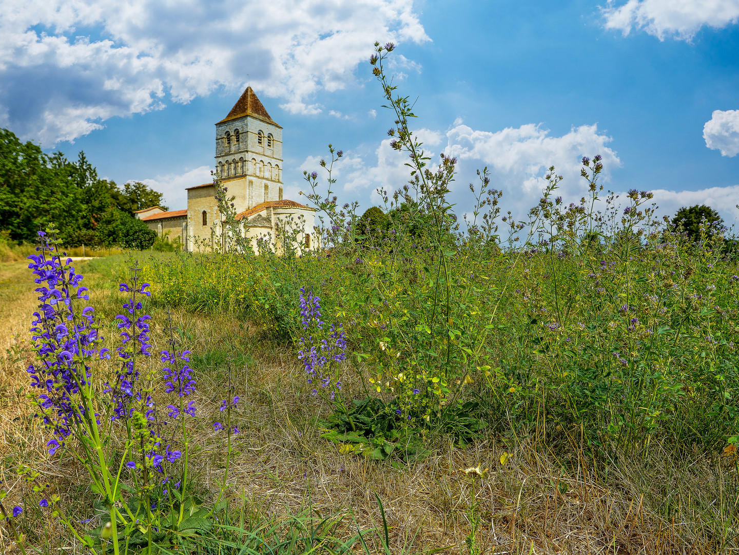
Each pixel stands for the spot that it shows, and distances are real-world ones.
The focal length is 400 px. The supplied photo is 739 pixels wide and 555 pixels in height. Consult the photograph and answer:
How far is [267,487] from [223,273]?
4.70 metres

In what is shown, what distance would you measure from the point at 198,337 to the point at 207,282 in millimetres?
1647

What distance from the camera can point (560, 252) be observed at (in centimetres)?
322

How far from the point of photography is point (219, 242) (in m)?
7.26

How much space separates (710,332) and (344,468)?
2268 mm

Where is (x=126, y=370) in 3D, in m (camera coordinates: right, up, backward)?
(-1.10, -0.43, -1.91)

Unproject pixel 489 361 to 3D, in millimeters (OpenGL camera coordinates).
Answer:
(897, -619, -2887)

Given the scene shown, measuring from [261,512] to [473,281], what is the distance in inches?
71.2

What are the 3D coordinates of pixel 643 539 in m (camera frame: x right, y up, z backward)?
(1.26, -1.20, -1.73)

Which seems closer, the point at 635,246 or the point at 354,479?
the point at 354,479

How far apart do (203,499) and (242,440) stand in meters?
0.66

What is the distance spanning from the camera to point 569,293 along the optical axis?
2976 millimetres

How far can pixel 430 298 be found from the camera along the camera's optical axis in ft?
8.27

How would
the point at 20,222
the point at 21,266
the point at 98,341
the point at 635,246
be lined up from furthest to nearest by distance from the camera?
the point at 20,222, the point at 21,266, the point at 635,246, the point at 98,341

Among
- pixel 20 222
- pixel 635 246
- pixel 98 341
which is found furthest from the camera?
pixel 20 222

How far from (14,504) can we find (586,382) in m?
3.20

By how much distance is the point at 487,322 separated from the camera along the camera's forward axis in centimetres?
282

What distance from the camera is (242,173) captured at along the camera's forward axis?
4586 centimetres

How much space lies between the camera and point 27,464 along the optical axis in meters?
2.66

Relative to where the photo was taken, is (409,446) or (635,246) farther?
(635,246)

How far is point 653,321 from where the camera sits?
1956 mm

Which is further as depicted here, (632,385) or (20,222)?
(20,222)

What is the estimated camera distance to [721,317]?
2.47 m
